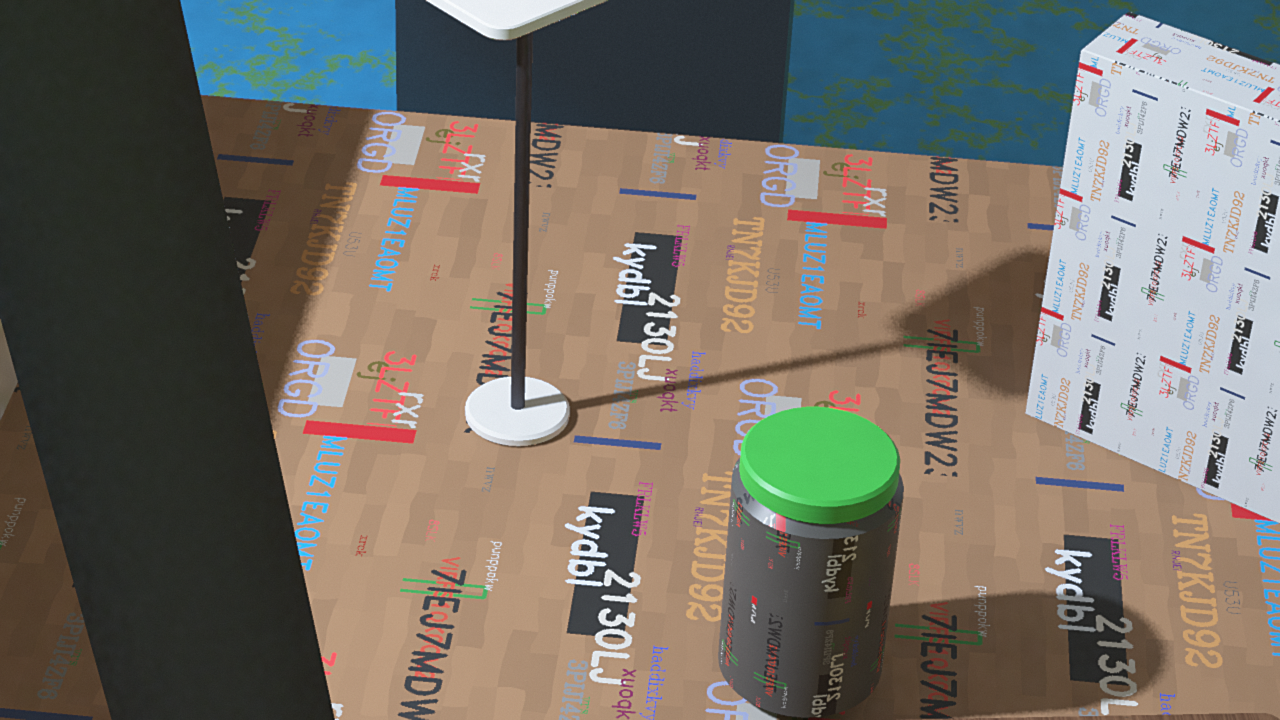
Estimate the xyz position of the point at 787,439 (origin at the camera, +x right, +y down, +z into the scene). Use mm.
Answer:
(75, 41, 1439)

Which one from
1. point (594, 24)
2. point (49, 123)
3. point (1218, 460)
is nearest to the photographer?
point (49, 123)

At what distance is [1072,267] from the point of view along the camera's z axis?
1.64 metres

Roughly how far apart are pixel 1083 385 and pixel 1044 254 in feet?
0.65

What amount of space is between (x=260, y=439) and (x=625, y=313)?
0.85 metres

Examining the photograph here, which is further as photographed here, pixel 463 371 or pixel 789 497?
pixel 463 371

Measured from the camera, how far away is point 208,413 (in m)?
0.91

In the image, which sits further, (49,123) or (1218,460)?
(1218,460)

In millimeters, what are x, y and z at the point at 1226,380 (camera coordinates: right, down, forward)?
(335, 12, 1612)

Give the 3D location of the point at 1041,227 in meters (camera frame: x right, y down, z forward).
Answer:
(0.268, -0.088, 1.881)

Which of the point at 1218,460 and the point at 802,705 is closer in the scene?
the point at 802,705

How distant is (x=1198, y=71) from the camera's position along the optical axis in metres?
1.55

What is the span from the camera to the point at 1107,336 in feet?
5.41

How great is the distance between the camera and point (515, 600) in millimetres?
1557

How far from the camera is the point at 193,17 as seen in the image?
3398 millimetres

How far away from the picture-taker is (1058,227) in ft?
5.35

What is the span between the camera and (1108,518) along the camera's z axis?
1636 mm

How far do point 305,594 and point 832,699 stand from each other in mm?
544

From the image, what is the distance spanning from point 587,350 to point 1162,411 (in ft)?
1.16

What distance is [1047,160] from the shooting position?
3215 millimetres

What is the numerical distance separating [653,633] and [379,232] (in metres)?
0.42

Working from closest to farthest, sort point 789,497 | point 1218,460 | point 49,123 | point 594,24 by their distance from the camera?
point 49,123
point 789,497
point 1218,460
point 594,24

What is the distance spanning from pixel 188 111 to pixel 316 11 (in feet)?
8.51
